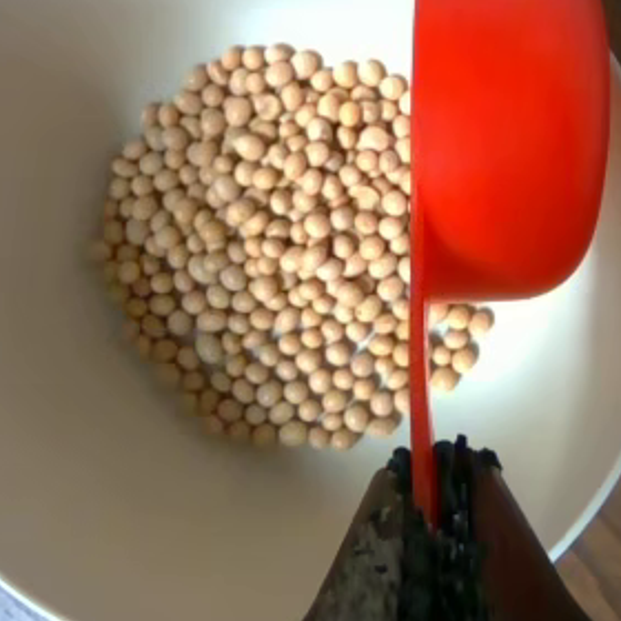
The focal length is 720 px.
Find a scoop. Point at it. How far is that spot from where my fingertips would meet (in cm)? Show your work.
Where the fingertips would meet: pixel (415, 526), depth ≈ 9.5 cm
Scoop: pixel (508, 89), depth ≈ 9.9 cm
Forward = object depth - fingertip depth = 9.9 - 9.5 = 0.4 cm
Right of the fingertips ≈ 1.3 cm
Down from the fingertips ≈ -5.9 cm
Straight-line distance = √(forward² + right² + down²) = √(0.4² + 1.3² + (-5.9)²) = 6.1 cm
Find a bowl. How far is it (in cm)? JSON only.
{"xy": [160, 531], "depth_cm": 17.8}
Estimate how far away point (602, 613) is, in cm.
25.6
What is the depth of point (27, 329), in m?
0.182
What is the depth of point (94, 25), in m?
0.162
